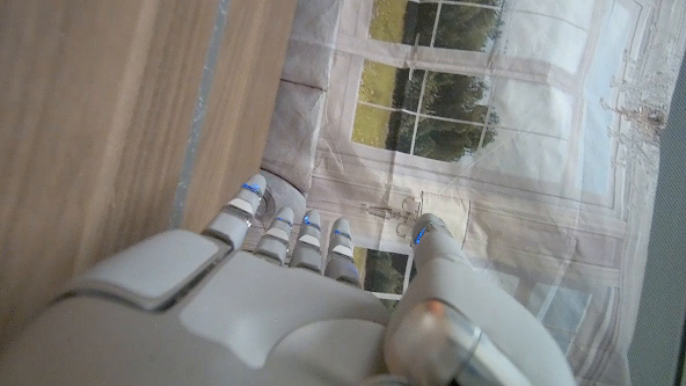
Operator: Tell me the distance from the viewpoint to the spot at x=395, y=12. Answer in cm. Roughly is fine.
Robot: ~52 centimetres
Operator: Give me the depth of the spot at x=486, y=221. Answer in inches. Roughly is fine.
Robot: ~21 inches
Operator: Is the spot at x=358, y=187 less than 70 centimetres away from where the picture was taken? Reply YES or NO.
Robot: YES
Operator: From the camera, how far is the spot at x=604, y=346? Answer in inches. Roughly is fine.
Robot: ~21 inches
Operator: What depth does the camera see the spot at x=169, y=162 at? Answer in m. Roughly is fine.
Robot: ~0.19 metres
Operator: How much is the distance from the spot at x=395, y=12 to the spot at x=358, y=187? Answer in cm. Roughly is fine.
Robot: ~32 centimetres
